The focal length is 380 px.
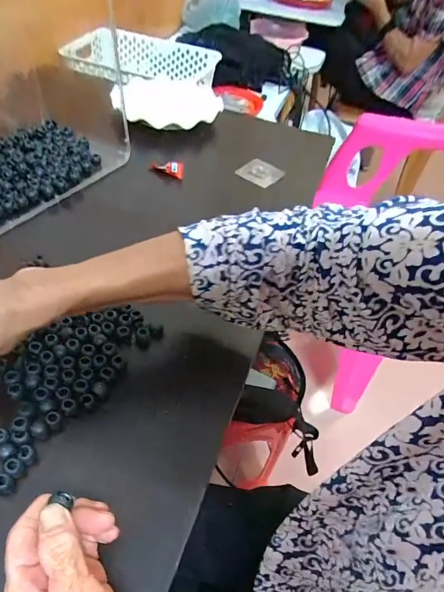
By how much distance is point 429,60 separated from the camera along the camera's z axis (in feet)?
5.56

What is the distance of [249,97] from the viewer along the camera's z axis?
115.3cm

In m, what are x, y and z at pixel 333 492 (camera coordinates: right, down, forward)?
(0.090, 0.162, 0.294)

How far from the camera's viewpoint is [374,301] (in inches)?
11.92

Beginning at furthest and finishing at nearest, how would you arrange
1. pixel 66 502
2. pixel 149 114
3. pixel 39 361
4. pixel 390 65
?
pixel 390 65 → pixel 149 114 → pixel 39 361 → pixel 66 502

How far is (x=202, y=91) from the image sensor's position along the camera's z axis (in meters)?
0.83

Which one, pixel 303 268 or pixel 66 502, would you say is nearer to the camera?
pixel 66 502

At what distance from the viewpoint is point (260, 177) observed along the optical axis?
655 millimetres

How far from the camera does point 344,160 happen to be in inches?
51.90

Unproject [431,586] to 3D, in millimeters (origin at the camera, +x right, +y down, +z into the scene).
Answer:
(119, 165, 200)

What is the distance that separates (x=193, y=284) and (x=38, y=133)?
0.45 m

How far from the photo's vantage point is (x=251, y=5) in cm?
157.5

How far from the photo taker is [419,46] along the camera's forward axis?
1.70 m

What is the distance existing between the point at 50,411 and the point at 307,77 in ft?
4.41

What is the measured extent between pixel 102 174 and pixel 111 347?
1.056 ft

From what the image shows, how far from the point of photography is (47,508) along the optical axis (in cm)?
18.6

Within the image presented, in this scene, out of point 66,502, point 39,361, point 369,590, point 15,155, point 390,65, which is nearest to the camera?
point 66,502

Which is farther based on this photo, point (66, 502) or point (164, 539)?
point (164, 539)

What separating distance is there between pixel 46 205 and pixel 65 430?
32.9cm

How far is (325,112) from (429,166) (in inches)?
25.75

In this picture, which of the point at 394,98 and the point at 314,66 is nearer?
the point at 314,66

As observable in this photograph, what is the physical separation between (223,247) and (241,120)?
550 mm

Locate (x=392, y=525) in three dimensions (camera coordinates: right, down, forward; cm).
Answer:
(11.1, 15.1, 23.7)
